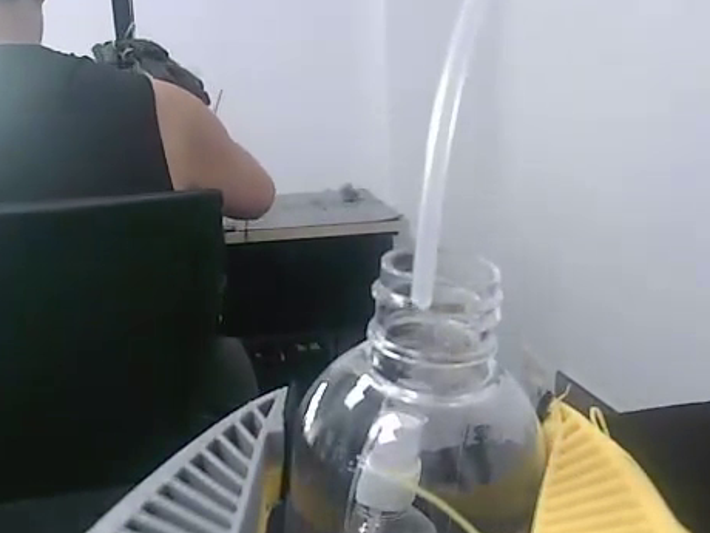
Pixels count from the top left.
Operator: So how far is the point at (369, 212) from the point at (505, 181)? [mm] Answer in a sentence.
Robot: In the real scene, the point at (369, 212) and the point at (505, 181) are separated by 370 mm, point to point.
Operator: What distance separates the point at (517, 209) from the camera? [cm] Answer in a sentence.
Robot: The distance from the camera to the point at (517, 209) is 147.4 cm.
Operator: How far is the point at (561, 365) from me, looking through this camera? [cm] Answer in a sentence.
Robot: The distance between the lens and the point at (561, 365) is 135.8 cm.
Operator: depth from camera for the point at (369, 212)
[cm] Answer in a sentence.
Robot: In this image, the depth of the point at (369, 212) is roughly 173.5 cm.
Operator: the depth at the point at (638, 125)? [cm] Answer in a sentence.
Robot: In camera coordinates, the point at (638, 125) has a depth of 111.9 cm.
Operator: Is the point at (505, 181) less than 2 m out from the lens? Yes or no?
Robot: yes
